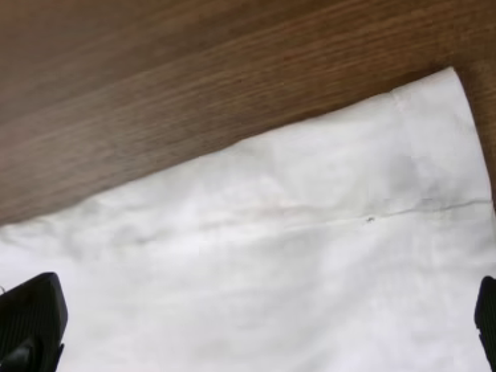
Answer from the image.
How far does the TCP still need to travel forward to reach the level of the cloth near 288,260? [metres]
0.083 meters

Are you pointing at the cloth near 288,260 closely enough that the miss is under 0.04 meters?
no

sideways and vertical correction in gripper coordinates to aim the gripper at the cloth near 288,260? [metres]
right 0.003 meters, down 0.060 meters

